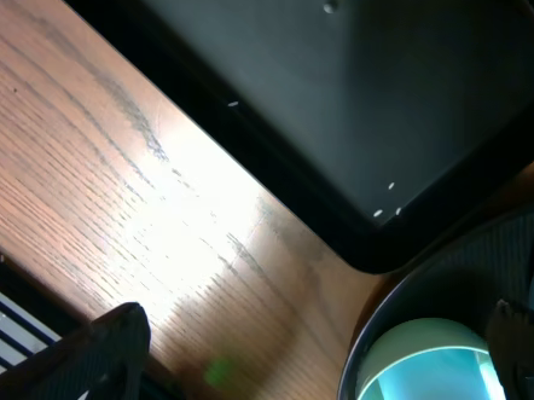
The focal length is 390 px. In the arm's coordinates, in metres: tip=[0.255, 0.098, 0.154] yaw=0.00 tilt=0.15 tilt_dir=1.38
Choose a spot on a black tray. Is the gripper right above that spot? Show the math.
Black tray: at (369, 77)
Spot straight below the gripper: (310, 157)
Offset right in the picture ~ 0.036 m
Offset up in the picture ~ 0.050 m
Picture right, in the arm's axes = (cos(yaw), sin(yaw)) = (cos(0.00), sin(0.00)) = (1.000, 0.000)
Picture up, in the arm's axes = (-sin(yaw), cos(yaw)) = (0.000, 1.000)
Move = offset right * picture right + offset up * picture up = 0.036 * (1.000, 0.000) + 0.050 * (0.000, 1.000) = (0.036, 0.050) m
New position = tip + move = (0.255, 0.098) + (0.036, 0.050) = (0.291, 0.148) m
Length of the move = sqrt(0.036**2 + 0.050**2) = 0.062 m
Lined up (within 0.02 m)? 0.062 >= 0.02, so no
